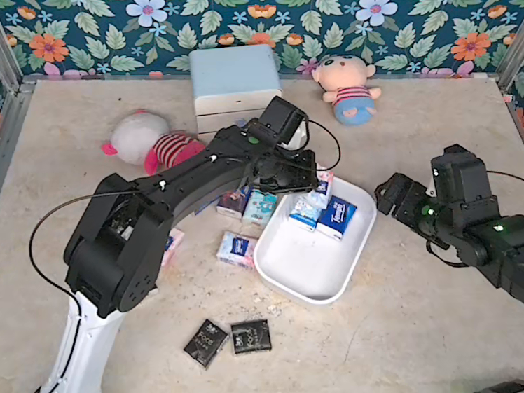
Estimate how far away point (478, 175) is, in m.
0.645
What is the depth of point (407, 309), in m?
0.885
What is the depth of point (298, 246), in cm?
96.1
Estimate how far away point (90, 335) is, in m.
0.582
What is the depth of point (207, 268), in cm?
93.0
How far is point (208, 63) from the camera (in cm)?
103.8
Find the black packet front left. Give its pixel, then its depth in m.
(208, 338), 0.830 m
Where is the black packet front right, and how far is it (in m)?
(248, 336), 0.833 m
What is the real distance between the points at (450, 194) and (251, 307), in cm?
40.0
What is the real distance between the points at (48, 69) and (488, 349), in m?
1.084
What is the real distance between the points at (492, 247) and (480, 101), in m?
0.695
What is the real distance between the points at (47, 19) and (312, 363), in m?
0.875
